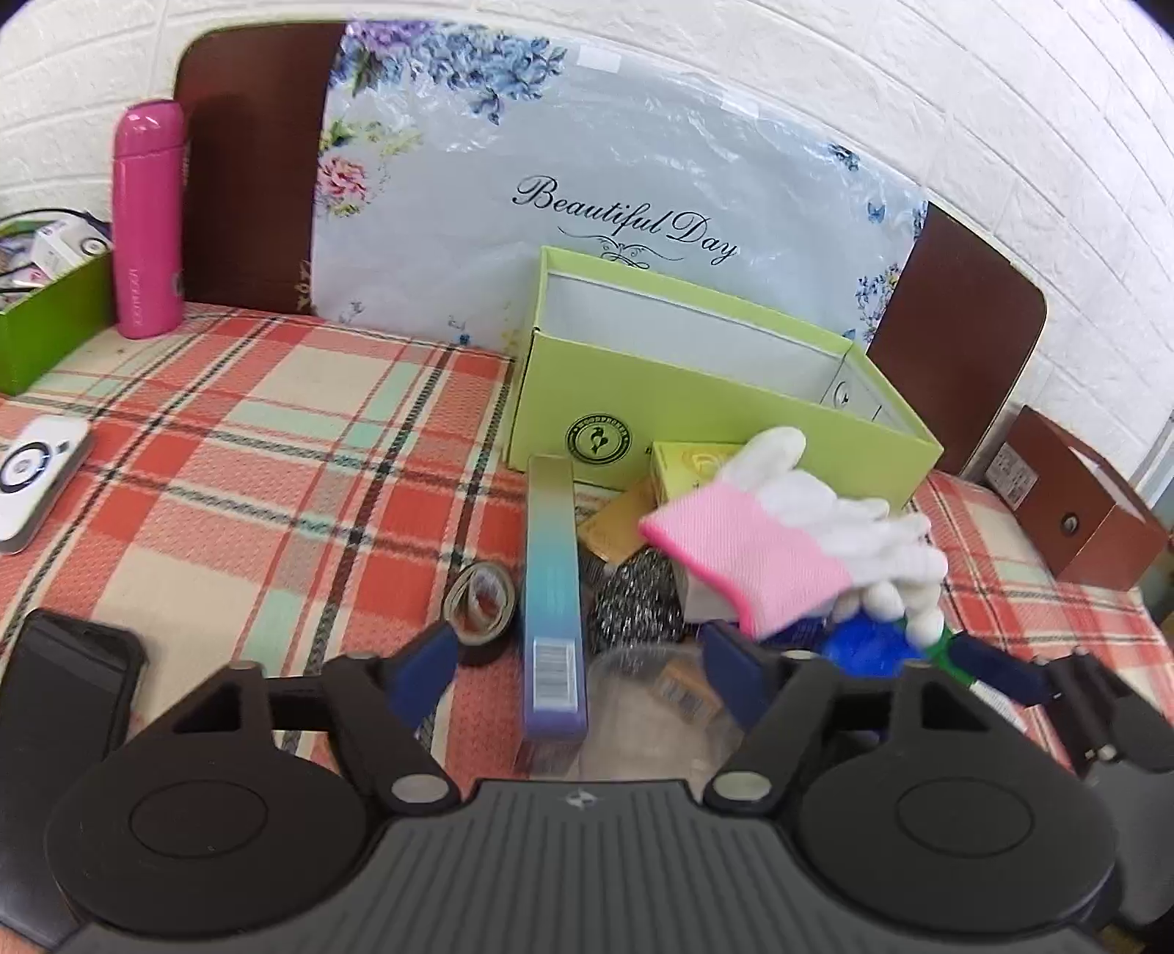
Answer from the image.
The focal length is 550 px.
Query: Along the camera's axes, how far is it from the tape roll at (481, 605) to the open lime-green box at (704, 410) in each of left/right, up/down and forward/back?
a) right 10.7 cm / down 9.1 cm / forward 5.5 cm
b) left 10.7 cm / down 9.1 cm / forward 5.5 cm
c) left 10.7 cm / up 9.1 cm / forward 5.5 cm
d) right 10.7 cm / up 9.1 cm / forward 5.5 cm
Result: d)
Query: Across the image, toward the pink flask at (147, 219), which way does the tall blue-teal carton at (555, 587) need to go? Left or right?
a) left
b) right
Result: a)
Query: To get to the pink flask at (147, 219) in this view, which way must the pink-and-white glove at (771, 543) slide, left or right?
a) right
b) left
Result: b)
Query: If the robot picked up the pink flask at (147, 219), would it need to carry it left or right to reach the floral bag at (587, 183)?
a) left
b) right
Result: b)
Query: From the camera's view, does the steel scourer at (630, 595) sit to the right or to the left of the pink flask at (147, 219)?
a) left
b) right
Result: b)
